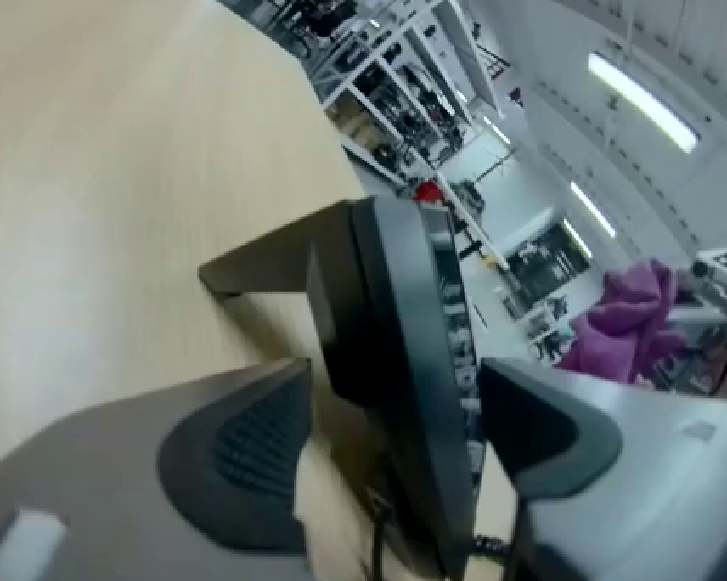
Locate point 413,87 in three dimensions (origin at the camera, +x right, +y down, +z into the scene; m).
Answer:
(0.454, -1.918, 1.937)

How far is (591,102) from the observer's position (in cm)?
183.1

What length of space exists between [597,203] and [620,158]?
1.352m

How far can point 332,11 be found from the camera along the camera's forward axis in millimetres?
2528

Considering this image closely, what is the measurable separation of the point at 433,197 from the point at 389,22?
7.123ft

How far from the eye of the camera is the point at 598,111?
1.836 m

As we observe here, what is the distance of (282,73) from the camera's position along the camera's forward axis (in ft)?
1.202

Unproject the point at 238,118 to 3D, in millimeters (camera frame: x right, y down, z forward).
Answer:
(-127, -163, 205)

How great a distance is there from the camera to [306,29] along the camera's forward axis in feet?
9.098

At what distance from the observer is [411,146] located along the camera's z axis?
2581 mm

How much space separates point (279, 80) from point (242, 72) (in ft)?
0.339

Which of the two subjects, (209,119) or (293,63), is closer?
(209,119)

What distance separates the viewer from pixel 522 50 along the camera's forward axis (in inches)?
79.50

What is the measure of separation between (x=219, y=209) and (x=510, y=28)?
12.717 ft

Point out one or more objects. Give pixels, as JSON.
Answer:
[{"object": "desk phone", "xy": [403, 359]}]

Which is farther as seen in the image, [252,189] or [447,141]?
[447,141]

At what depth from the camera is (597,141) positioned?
2178 millimetres

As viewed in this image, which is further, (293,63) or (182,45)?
(293,63)
